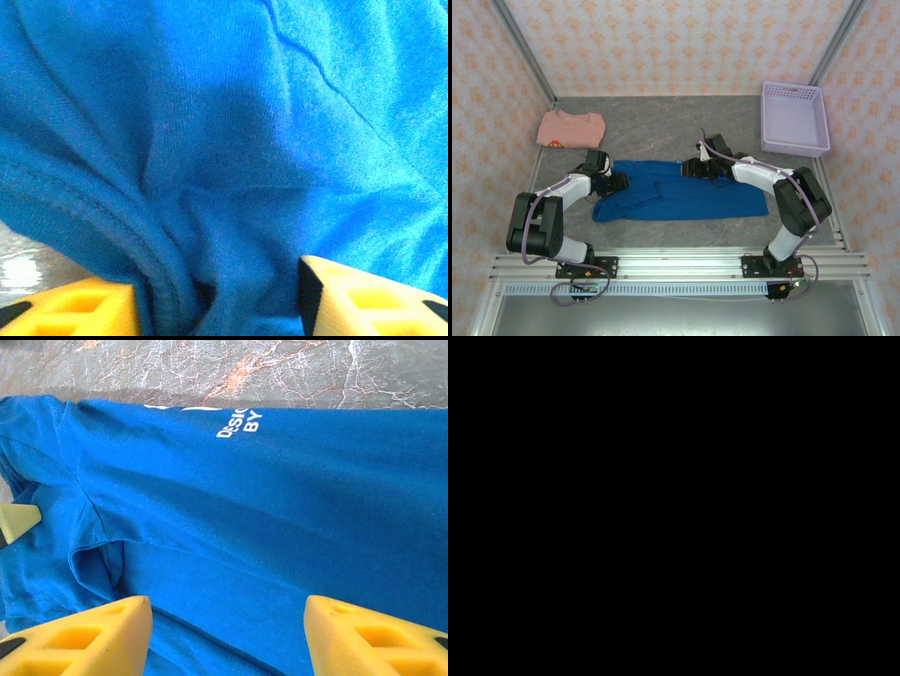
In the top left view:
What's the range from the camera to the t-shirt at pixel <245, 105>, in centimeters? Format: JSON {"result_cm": 8.7}
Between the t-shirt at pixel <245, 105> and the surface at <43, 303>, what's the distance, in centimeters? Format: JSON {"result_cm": 7.7}
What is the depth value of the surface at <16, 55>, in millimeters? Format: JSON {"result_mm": 76}
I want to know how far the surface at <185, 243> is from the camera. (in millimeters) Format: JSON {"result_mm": 88}
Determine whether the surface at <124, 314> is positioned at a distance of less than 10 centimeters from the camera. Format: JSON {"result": true}
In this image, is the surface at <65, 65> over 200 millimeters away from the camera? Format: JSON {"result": false}
